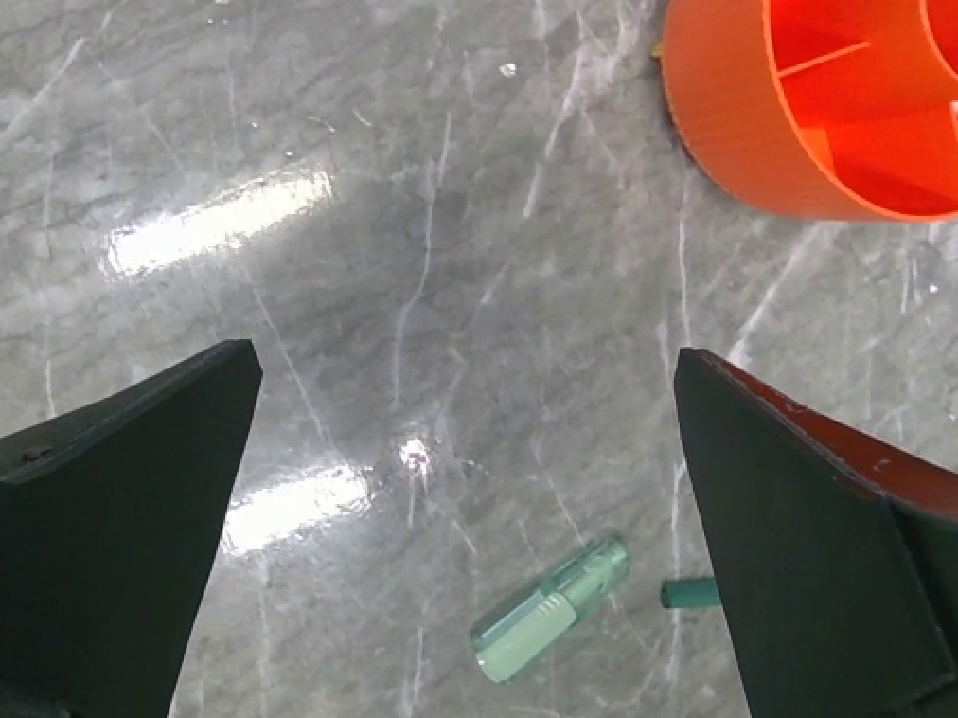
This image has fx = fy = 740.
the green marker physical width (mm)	25
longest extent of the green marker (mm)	87
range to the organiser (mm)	265
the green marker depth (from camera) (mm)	340
